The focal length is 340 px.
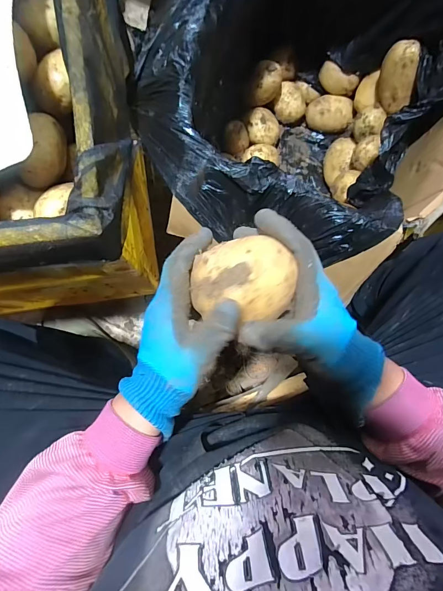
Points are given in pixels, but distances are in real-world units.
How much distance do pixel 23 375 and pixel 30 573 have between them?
0.160 metres

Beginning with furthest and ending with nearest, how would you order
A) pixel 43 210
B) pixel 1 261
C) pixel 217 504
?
1. pixel 43 210
2. pixel 1 261
3. pixel 217 504

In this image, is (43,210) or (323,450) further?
(43,210)

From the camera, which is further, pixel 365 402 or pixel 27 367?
pixel 27 367

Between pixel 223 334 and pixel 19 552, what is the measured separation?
22.4 cm

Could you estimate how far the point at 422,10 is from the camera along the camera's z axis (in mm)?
549

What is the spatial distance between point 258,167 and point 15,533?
16.29 inches

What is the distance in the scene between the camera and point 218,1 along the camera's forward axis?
0.436 m

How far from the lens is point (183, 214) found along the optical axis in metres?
0.470

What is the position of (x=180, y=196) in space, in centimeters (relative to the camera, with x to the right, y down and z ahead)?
(-5.4, -13.3, 45.0)

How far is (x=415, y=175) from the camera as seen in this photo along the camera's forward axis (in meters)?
0.541

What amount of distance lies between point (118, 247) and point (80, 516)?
0.254m

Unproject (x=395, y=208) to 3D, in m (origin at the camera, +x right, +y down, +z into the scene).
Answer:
(0.237, -0.119, 0.459)

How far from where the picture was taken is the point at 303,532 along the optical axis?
0.685ft

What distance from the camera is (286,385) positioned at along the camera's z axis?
20.11 inches

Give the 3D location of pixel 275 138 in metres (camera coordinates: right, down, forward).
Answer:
(0.120, -0.351, 0.751)

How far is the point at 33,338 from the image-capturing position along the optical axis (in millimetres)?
393

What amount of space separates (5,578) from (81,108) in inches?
15.61

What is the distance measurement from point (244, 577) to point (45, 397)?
0.786 feet

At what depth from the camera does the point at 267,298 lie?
0.910ft

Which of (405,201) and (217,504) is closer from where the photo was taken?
(217,504)

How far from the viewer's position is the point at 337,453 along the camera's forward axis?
295 mm

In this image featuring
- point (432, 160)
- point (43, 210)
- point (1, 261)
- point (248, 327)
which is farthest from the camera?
point (432, 160)
